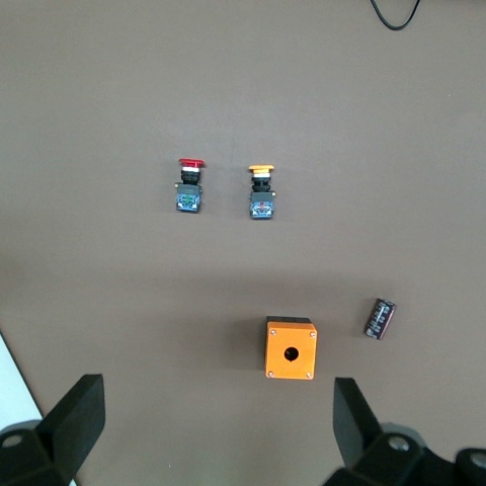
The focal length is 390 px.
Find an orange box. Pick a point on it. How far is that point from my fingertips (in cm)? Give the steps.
Where the fingertips would meet: at (222, 387), depth ≈ 16.4 cm
Orange box: at (292, 336), depth ≈ 58.5 cm
Forward = object depth - fingertip depth = 58.5 - 16.4 = 42.1 cm
Right of the fingertips ≈ 7.6 cm
Down from the fingertips ≈ 7.8 cm
Total distance = sqrt(forward^2 + right^2 + down^2) = sqrt(42.1^2 + 7.6^2 + 7.8^2) = 43.5 cm
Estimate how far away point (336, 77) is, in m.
0.60
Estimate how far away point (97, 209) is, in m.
0.62
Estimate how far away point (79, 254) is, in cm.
62.6
